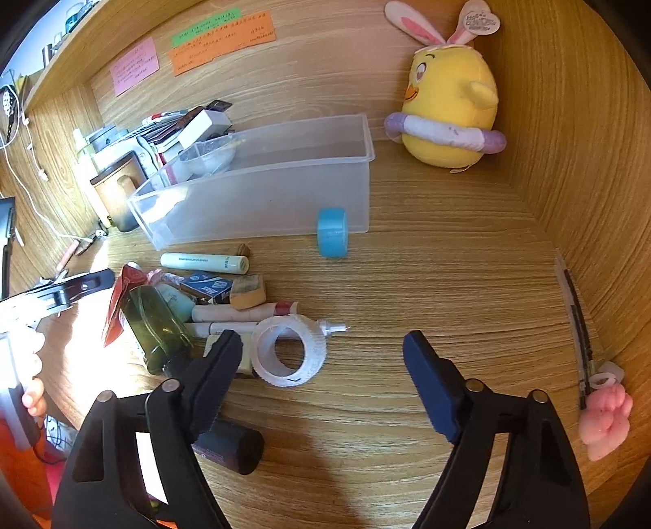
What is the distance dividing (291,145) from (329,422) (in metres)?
0.319

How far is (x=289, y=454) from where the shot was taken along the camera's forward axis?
4.19 inches

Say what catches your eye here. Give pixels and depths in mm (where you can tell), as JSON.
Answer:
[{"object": "blue tape roll", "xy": [332, 232], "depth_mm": 180}, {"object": "clear plastic bin", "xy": [264, 191]}, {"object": "white tape roll", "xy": [288, 352], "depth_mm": 151}]

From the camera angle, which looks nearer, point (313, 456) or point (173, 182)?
point (313, 456)

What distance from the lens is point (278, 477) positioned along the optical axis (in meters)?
0.097

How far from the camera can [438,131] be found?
0.671 feet

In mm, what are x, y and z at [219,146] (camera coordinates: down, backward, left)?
(-182, -316, 150)

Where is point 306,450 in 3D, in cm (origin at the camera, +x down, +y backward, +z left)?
(9.5, -10.7, 0.8)

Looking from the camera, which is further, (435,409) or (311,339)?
(311,339)

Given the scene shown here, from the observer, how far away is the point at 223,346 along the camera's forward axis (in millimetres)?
92

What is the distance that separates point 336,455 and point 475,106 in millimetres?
318

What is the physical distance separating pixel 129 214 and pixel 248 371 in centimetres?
33.8

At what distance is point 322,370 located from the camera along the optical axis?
140 millimetres

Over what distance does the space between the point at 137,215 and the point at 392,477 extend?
32.2 centimetres

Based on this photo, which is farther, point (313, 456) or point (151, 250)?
point (151, 250)

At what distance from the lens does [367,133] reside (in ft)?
0.682

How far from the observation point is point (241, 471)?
8.6 centimetres

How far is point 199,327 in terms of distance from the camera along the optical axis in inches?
6.36
